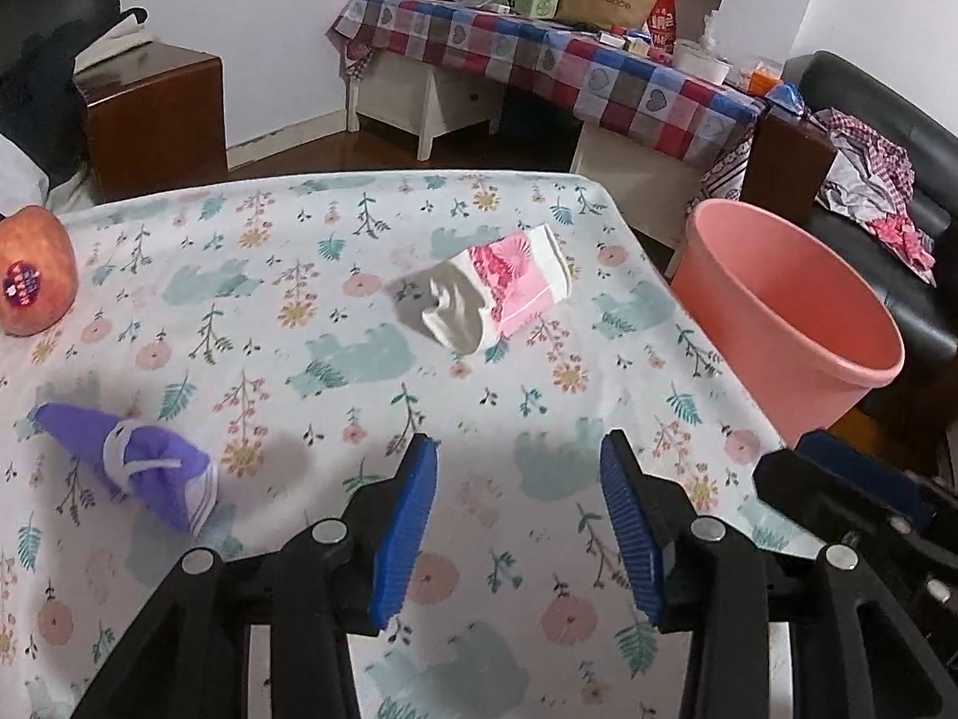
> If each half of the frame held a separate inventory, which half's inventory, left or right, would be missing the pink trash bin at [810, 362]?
left
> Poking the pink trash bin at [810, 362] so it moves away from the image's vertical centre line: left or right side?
left
